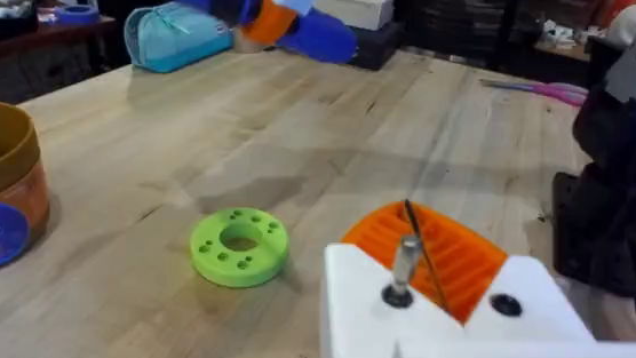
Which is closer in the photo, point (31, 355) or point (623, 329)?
point (31, 355)

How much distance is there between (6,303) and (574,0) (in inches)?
86.13

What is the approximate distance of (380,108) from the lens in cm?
69.6

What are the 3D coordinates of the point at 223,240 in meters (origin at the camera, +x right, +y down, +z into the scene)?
(-0.088, 0.058, 0.384)

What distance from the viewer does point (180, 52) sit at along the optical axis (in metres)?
0.75

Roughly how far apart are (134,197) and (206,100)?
26.0 cm

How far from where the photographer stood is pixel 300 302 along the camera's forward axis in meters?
0.35

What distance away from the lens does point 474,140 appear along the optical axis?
2.082ft

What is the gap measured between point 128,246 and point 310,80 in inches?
19.04

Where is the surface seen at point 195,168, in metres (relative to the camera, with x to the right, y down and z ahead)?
(-0.148, -0.012, 0.496)

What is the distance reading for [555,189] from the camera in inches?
20.74

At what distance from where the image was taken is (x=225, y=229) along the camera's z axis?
0.39m

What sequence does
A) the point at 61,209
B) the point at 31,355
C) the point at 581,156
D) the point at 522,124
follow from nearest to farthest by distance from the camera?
1. the point at 31,355
2. the point at 61,209
3. the point at 581,156
4. the point at 522,124

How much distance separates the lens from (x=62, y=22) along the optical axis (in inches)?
49.68

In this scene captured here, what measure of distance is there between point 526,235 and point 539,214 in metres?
0.05

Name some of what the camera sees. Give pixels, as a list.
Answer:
- screw (403,267)

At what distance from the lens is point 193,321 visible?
0.32 meters

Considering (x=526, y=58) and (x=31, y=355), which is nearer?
(x=31, y=355)
